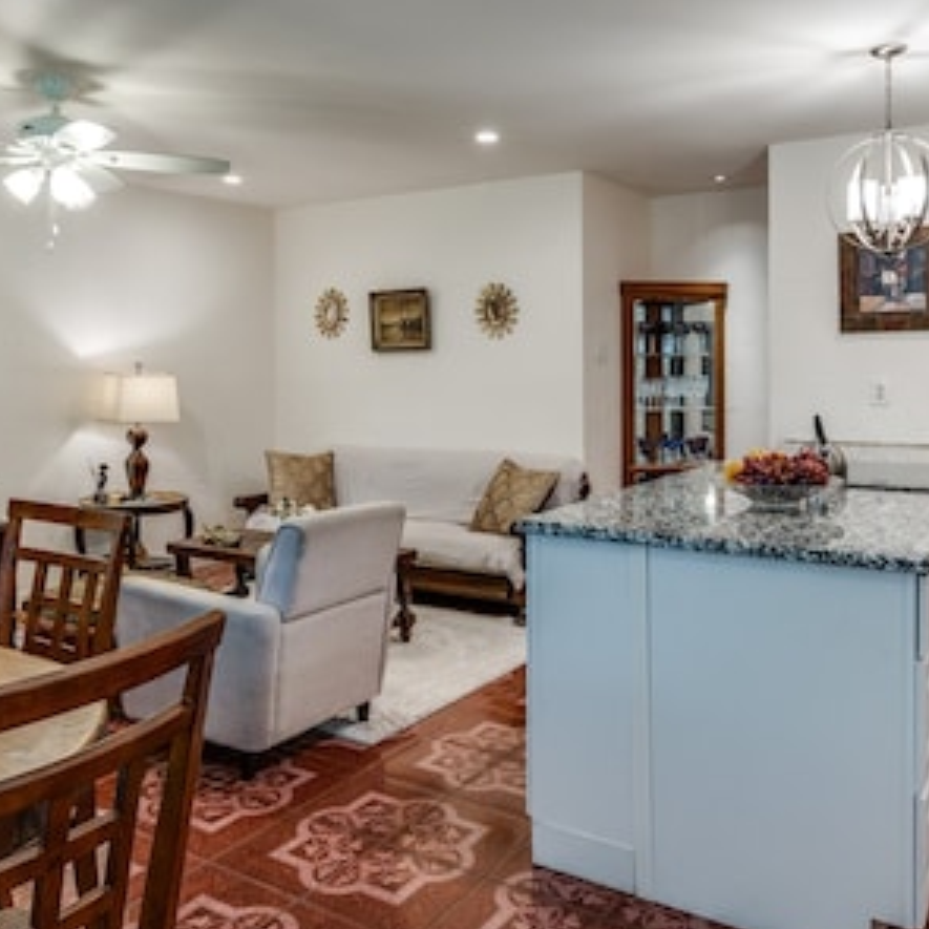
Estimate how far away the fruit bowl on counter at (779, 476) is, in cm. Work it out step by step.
Endpoints: (728, 482), (833, 476)
Physical size ≈ 28.5 cm
Size in the image = sqrt((833 - 728)^2 + (482 - 476)^2) = 105 px
Focal length ≈ 930 px
Depth = focal length * physical size / size in the image = 930 * 28.5 / 105 = 252.4 cm
